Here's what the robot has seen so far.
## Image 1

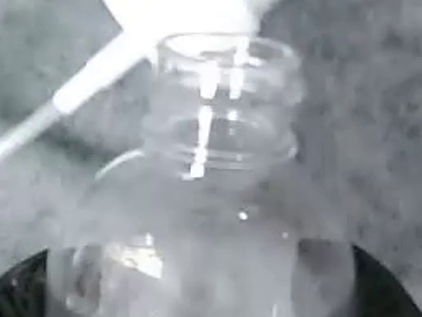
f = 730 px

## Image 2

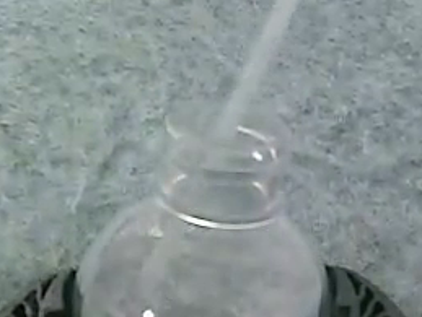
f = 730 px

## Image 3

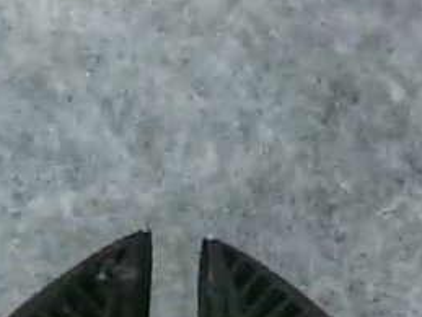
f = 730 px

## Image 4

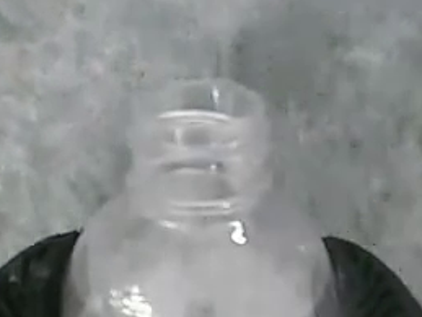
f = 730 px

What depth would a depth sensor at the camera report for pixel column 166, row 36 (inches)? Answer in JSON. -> {"answer_in": 4.8}
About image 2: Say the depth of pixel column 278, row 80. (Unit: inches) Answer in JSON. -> {"answer_in": 11.5}
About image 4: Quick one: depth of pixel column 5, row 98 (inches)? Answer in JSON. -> {"answer_in": 5.0}
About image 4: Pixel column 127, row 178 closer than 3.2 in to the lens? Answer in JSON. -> {"answer": false}
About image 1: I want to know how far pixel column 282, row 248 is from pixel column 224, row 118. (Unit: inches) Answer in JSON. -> {"answer_in": 0.9}
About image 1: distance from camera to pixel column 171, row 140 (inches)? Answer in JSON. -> {"answer_in": 4.3}
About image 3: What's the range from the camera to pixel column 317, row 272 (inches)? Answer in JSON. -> {"answer_in": 5.9}
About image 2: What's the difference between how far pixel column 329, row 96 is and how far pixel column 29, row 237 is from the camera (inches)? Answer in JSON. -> {"answer_in": 1.9}
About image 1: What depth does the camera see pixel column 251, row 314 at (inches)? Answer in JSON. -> {"answer_in": 4.4}
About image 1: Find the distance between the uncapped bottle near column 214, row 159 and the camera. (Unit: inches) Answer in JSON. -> {"answer_in": 4.3}
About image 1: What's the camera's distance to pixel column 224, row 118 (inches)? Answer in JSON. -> {"answer_in": 4.2}
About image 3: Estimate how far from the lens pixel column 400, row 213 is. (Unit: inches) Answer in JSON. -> {"answer_in": 6.1}
